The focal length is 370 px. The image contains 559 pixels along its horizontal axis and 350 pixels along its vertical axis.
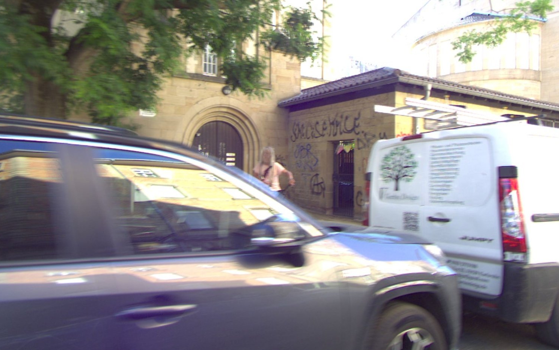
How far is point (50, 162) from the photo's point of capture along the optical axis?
1282 millimetres

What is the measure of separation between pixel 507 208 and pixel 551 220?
53cm

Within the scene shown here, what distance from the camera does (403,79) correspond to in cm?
908

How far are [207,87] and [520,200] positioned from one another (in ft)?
30.3

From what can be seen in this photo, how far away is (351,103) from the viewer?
10.0m

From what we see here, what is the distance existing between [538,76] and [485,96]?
684 inches

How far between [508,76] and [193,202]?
26492 millimetres

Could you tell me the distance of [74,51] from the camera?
18.1ft

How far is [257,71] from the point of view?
635 cm

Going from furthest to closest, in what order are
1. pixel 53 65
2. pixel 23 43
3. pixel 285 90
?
pixel 285 90 > pixel 53 65 > pixel 23 43

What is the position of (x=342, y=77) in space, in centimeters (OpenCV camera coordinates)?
(181, -275, 1089)

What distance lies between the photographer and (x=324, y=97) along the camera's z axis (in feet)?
35.5

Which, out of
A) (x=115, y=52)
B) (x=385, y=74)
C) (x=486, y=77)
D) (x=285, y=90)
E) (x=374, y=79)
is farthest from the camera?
(x=486, y=77)

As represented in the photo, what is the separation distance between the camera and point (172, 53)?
4445 mm

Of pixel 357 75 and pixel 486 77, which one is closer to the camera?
pixel 357 75

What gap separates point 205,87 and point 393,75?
5.39m

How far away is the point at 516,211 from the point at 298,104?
931cm

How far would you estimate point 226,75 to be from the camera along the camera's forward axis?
7.01m

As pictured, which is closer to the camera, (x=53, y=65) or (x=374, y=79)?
(x=53, y=65)

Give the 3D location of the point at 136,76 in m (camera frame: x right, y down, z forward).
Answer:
(-2.10, -1.39, 5.26)

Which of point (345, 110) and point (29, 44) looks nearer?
point (29, 44)

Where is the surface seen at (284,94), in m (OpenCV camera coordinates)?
(0.15, -2.53, 11.99)

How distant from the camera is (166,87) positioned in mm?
10233
